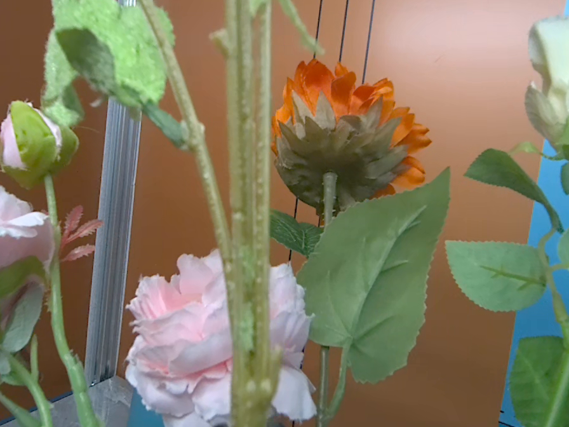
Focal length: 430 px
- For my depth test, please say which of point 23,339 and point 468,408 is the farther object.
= point 468,408
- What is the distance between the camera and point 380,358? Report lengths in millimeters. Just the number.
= 205
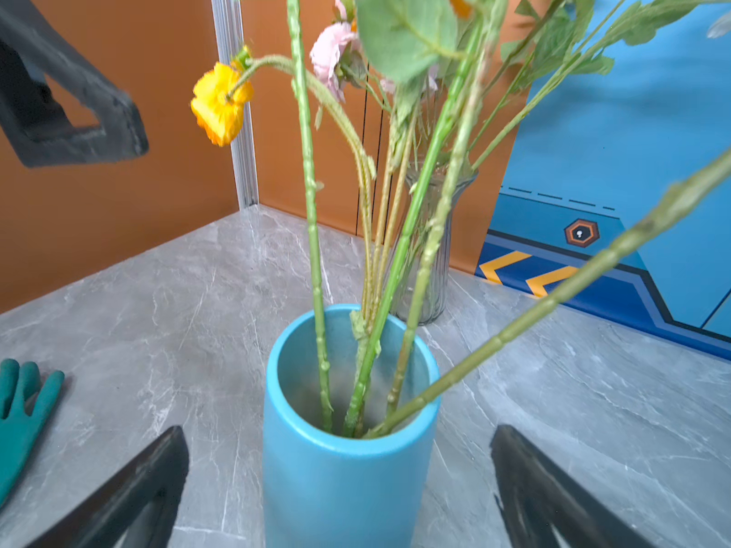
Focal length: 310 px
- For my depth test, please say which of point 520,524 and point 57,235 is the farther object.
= point 57,235
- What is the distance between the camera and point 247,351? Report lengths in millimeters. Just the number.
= 404
